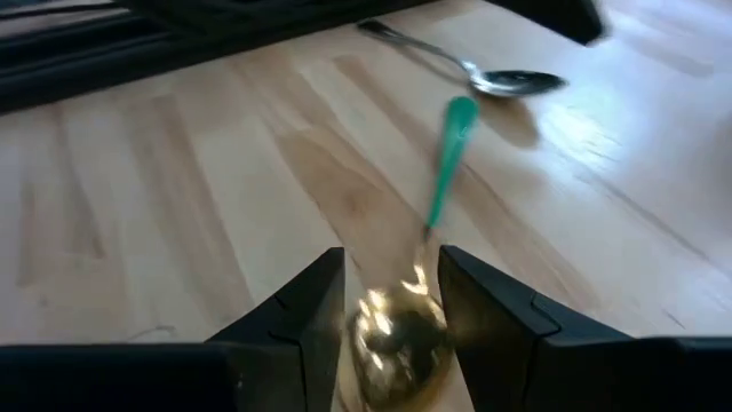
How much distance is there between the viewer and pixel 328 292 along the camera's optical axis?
7.8 centimetres

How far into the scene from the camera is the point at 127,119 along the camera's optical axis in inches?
9.36

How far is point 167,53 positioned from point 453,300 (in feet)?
0.90

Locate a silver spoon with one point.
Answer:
(510, 84)

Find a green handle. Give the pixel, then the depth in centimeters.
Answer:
(450, 149), 21.4 centimeters

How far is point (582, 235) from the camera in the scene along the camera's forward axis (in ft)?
0.59

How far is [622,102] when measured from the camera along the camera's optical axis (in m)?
0.24

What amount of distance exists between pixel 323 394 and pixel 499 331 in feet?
0.12

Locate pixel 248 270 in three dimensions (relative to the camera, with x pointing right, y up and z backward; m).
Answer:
(-0.052, -0.029, -0.168)

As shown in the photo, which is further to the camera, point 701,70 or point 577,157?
point 701,70

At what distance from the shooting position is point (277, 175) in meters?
0.20

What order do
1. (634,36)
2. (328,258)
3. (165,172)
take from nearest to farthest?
1. (328,258)
2. (165,172)
3. (634,36)

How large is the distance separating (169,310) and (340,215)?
86mm

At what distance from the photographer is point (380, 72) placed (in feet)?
0.88

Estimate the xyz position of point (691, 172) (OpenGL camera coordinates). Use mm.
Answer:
(180, 19, -204)

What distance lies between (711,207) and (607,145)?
58 mm

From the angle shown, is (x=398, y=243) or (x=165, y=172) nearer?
(x=398, y=243)

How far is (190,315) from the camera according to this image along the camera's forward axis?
0.15m

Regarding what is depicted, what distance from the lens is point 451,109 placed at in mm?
237
